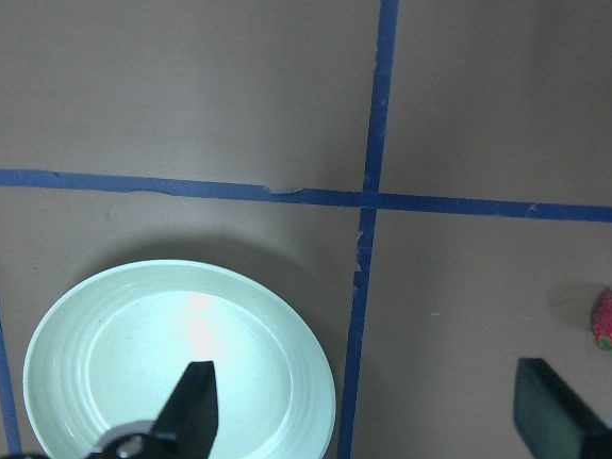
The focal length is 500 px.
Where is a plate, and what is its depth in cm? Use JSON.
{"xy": [111, 350], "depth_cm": 32.3}
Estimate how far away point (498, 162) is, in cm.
29.4
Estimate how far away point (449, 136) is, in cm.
28.9
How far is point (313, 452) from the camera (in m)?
0.329
